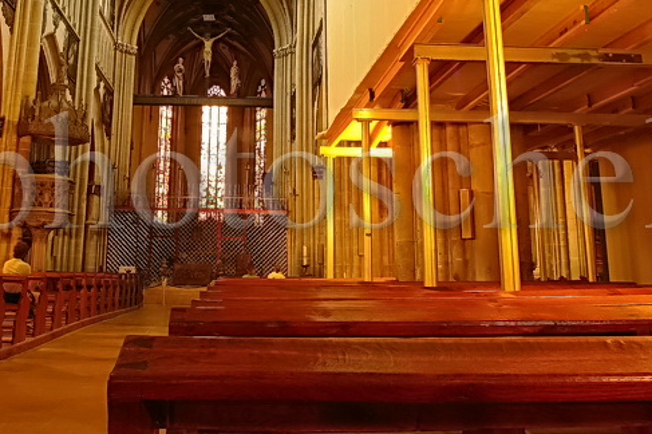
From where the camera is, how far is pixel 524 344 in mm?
1159

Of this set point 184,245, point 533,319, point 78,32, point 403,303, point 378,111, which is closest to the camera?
point 533,319

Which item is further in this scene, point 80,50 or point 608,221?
point 80,50

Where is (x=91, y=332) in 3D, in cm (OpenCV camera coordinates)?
(-288, 138, 797)

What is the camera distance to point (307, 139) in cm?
1733

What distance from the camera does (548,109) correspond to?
22.2ft

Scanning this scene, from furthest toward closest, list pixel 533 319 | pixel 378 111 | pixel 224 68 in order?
pixel 224 68 > pixel 378 111 > pixel 533 319

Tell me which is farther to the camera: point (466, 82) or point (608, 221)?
point (608, 221)

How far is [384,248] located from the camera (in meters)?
7.82

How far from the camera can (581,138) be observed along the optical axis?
6293 mm

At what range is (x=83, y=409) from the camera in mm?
3408

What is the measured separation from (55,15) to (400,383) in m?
14.8

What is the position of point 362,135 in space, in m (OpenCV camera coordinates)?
(0.37, -0.91, 7.16)

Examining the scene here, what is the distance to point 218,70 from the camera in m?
29.9

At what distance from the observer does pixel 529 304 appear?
2.06m

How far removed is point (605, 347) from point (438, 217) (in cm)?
562

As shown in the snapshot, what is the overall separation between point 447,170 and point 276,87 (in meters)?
16.1

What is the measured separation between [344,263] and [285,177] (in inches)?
437

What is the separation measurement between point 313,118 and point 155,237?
27.1 feet

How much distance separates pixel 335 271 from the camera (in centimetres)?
967

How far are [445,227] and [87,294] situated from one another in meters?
5.02

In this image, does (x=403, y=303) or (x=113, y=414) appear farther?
(x=403, y=303)

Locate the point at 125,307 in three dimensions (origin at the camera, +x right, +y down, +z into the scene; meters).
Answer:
(-4.15, 1.79, 13.37)
